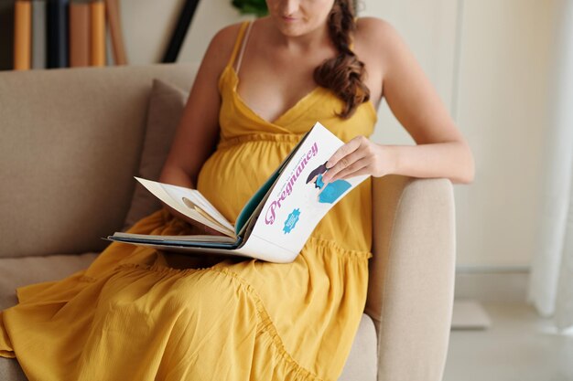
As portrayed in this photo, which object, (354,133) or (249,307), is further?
(354,133)

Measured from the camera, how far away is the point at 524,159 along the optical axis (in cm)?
268

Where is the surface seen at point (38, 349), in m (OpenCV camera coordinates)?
(-0.45, 0.29, 1.30)

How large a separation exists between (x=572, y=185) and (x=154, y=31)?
1.69m

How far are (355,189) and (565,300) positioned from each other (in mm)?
1079

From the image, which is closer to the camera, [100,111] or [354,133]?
[354,133]

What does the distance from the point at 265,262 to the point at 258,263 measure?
0.9 inches

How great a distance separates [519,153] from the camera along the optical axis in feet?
8.76

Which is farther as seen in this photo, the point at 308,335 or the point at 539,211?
the point at 539,211

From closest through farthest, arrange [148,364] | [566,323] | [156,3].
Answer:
[148,364], [566,323], [156,3]

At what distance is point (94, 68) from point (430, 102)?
3.28ft

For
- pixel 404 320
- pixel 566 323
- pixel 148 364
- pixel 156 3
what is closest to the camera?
pixel 148 364

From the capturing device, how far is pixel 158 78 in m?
2.12

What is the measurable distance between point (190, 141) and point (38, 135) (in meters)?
0.47

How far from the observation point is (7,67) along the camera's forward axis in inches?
115

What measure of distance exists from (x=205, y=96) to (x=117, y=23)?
1.19 metres

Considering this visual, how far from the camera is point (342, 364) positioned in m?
1.35

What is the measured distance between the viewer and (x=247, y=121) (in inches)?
66.1

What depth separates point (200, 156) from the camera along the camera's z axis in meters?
1.83

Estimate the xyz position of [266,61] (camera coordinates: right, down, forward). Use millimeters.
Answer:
(-48, -314, 1763)

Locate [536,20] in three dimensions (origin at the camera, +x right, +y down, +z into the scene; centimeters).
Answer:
(89, -60, 257)

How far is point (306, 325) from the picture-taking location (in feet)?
4.49

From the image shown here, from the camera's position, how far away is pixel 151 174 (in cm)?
198
